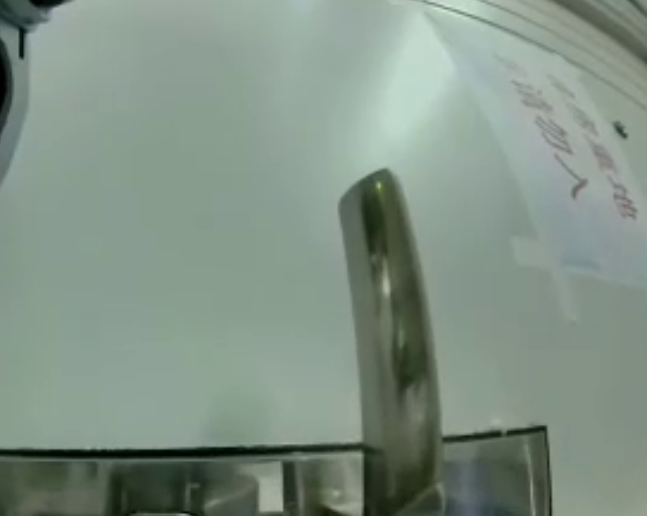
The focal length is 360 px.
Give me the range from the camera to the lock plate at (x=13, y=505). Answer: 8.1cm.
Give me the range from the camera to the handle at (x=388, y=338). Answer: 10.6cm.
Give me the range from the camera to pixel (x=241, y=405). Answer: 14.3cm.
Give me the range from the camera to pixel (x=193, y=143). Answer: 20.6cm.
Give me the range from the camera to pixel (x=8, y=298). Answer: 13.1cm.
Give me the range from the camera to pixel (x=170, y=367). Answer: 14.1cm.
